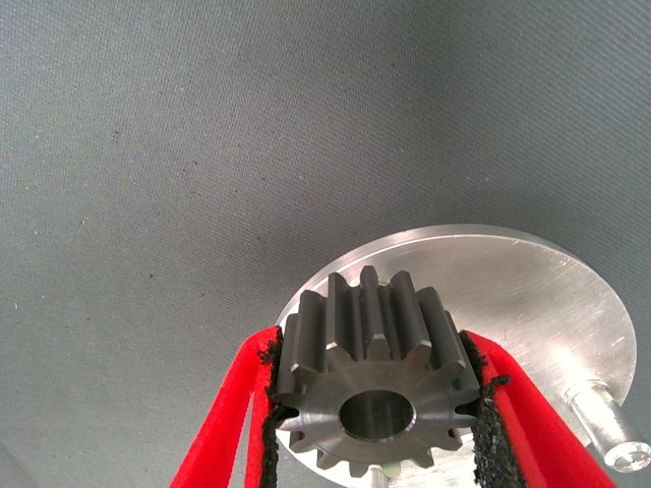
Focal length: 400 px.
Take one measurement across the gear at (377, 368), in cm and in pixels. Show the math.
True span ≈ 4.2 cm
Edge pixels: (374, 269), (380, 464)
Apparent span = √((380 − 374)² + (464 − 269)²) = 195 px
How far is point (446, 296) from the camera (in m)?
0.129
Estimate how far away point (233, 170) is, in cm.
11.6
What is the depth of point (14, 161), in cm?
11.5
